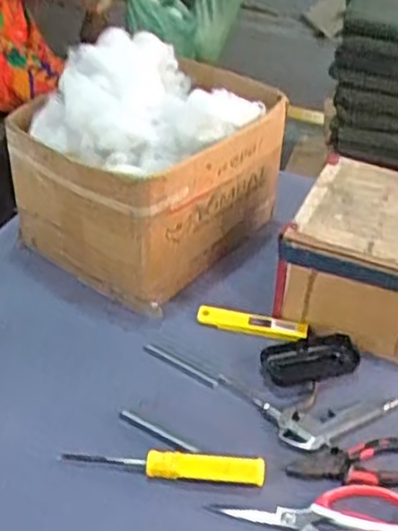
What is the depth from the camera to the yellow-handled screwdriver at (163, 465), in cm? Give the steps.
Edges: (60, 456), (266, 473)
Real size across the line of sight ~ 20.1 cm
Size in pixels = sqrt((266 - 60)**2 + (473 - 456)**2) = 207 px
Focal length ~ 700 px
Distance = focal length * real size / size in pixels = 700 * 20.1 / 207 = 68.0 cm
